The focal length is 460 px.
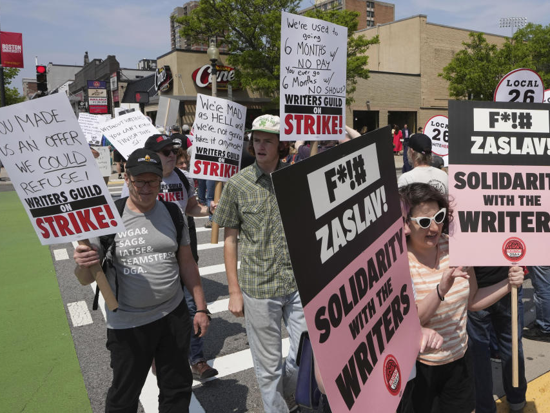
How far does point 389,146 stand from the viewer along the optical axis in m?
1.82

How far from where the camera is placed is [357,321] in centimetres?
148

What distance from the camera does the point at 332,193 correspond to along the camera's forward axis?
1.41 metres

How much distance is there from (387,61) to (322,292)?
4177cm

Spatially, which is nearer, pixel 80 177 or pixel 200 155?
pixel 80 177

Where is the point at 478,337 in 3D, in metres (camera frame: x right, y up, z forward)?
(1.38, -0.89, 3.13)

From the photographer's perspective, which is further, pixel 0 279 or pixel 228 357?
pixel 0 279

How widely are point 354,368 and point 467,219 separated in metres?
1.66

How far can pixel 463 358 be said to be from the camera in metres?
2.54

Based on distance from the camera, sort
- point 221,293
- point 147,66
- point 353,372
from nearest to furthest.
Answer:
point 353,372 < point 221,293 < point 147,66

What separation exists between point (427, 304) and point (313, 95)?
2.84 metres

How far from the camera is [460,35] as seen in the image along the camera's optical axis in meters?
38.7

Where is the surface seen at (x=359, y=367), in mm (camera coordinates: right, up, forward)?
(266, -506, 1452)

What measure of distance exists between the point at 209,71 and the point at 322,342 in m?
29.5

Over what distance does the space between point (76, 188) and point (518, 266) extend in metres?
2.68

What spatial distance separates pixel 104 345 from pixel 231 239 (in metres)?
2.44

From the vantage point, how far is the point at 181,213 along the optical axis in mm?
3146

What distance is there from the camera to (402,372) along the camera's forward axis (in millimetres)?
1751

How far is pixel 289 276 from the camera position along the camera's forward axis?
10.2 ft

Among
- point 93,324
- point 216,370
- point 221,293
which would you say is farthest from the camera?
point 221,293

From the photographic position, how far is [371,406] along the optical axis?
1.49m

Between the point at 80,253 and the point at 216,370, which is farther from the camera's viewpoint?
the point at 216,370

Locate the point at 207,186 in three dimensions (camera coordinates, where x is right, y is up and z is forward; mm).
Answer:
(-1449, 425, 10024)
